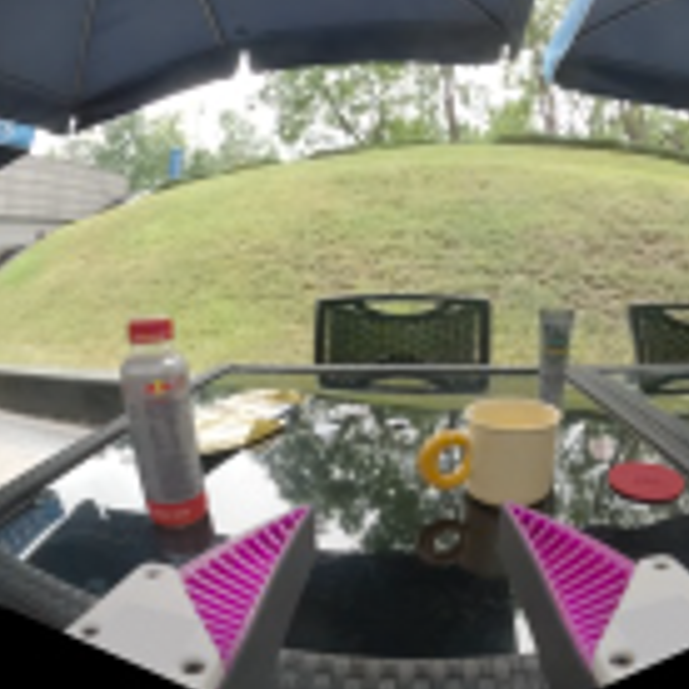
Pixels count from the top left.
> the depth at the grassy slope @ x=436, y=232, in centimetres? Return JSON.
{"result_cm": 397.9}
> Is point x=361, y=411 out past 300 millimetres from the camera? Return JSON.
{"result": true}
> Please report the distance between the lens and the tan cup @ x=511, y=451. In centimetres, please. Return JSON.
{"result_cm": 34.0}
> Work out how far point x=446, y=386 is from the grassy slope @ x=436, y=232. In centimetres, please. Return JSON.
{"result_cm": 347.4}
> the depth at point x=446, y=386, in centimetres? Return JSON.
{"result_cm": 77.0}
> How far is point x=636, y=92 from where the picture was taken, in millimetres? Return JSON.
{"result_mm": 1468}
